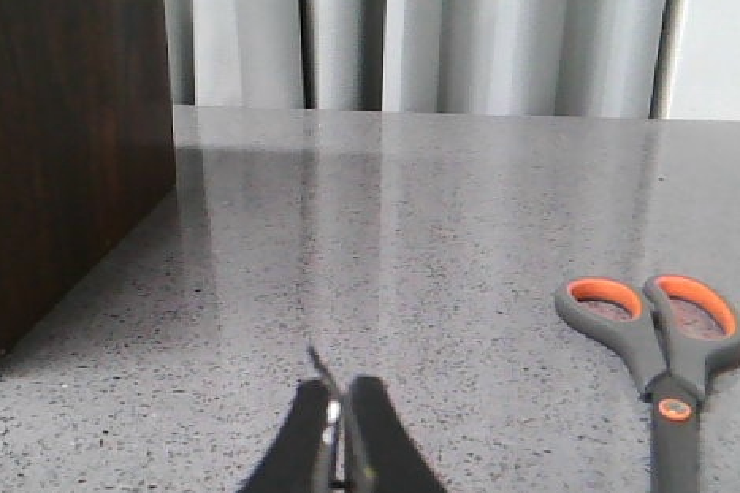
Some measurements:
Input: Project the fingertip-to-scissors seen at (669, 389) vector onto the approach axis: how long is it? Tell me briefly.
Output: About 153 mm, forward only.
Input: Compute the lateral displacement of the scissors seen at (669, 389) from the center of the fingertips. Tell me briefly.
Output: Around 123 mm right.
